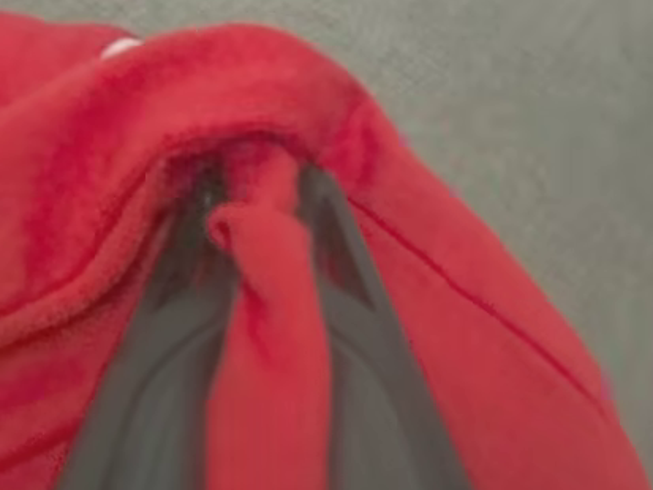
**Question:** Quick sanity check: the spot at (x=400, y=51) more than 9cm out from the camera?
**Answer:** Yes

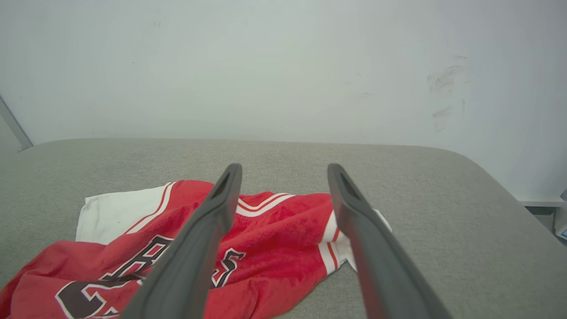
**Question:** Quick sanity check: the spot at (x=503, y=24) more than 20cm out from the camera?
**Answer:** Yes

